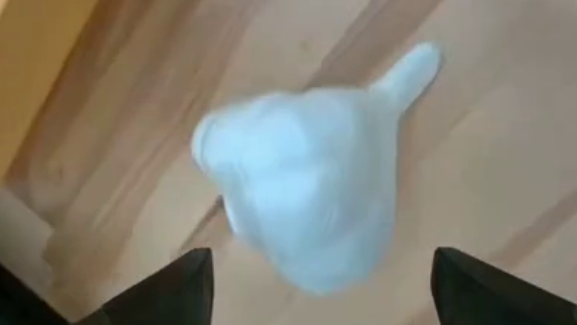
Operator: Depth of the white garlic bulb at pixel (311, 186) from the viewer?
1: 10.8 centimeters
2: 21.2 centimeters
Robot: 1
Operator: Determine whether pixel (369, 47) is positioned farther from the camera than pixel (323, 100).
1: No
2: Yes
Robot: 2
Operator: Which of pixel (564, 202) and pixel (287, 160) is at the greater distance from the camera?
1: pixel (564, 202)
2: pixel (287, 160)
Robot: 1
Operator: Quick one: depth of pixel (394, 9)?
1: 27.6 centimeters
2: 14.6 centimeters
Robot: 2
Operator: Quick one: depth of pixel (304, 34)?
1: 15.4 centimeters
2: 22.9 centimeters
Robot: 1
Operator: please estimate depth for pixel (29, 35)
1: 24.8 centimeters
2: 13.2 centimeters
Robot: 2
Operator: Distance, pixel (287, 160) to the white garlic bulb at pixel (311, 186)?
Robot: 0.8 centimeters.
